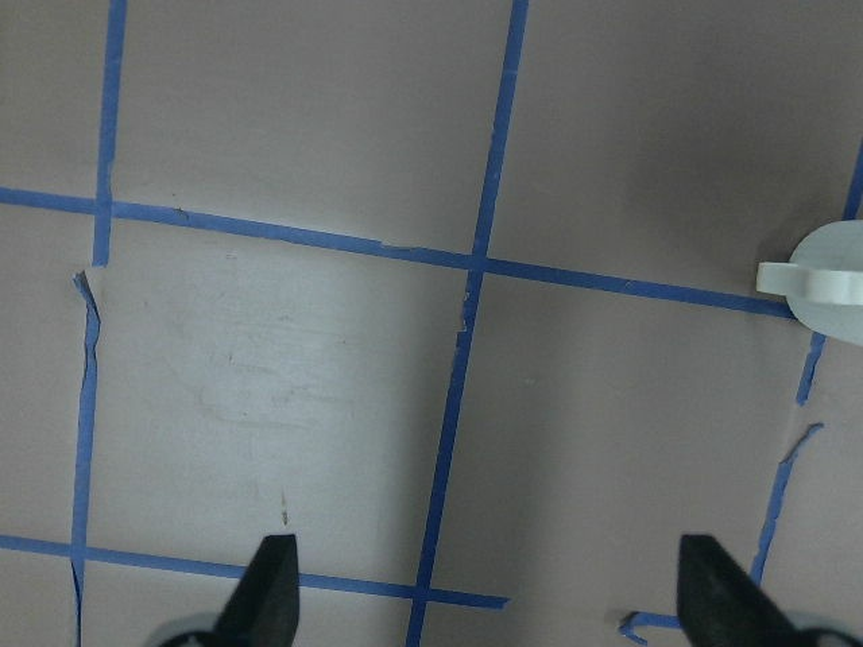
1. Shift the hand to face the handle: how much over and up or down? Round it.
Right: 20 cm; up: 6 cm
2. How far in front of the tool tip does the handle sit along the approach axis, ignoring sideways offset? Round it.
22 cm
